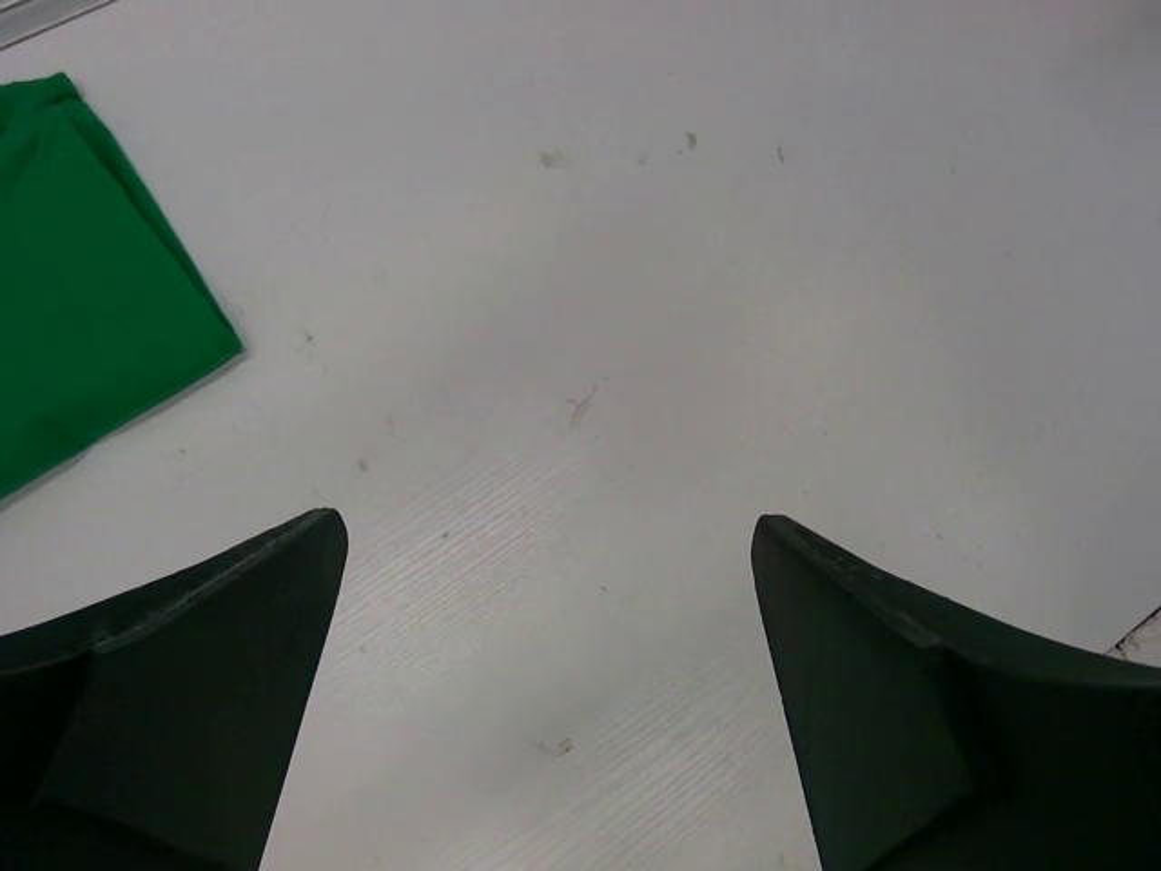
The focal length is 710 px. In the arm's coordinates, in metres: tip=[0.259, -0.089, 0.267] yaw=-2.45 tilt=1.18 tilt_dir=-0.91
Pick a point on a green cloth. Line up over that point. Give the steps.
Green cloth: at (115, 325)
Where the gripper would land: (535, 612)
Offset right in the image ≈ -0.241 m
Offset up in the image ≈ 0.154 m
Image right, in the arm's axes = (cos(yaw), sin(yaw)) = (cos(-2.45), sin(-2.45)) = (-0.770, -0.638)
Image up, in the arm's axes = (-sin(yaw), cos(yaw)) = (0.638, -0.770)
Move = offset right * image right + offset up * image up = -0.241 * (-0.770, -0.638) + 0.154 * (0.638, -0.770) = (0.284, 0.035) m
New position = tip + move = (0.259, -0.089) + (0.284, 0.035) = (0.543, -0.054) m
Length of the move = sqrt(0.284^2 + 0.035^2) = 0.286 m
Lined up before the move (within 0.02 m)? 0.286 >= 0.02, so no
